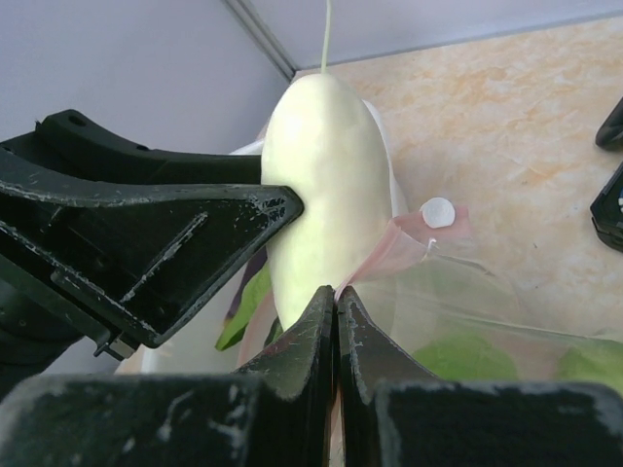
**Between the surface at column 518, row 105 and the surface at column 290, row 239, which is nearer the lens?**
the surface at column 290, row 239

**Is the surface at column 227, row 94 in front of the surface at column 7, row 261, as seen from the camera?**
no

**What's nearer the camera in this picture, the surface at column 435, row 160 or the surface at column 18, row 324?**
the surface at column 18, row 324

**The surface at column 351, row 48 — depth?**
about 819 millimeters

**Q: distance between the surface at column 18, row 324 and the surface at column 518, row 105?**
about 551 millimeters

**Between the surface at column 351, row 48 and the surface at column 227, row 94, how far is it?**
about 268 millimeters

